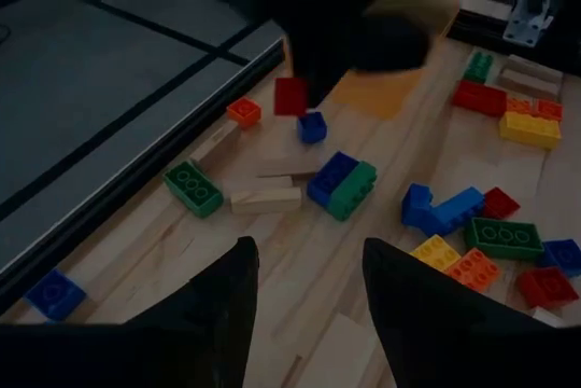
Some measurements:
**The small blue brick at pixel (55,295) less wide than 6cm? (Y/N)**
Y

**Let's figure out how wide the green brick at pixel (190,186) is.**
approximately 3.7cm

**Guess how far the small blue brick at pixel (55,295) is from the lens.**
approximately 29.9cm

**Let me know the depth of the yellow brick at pixel (435,252).**
approximately 33.2cm

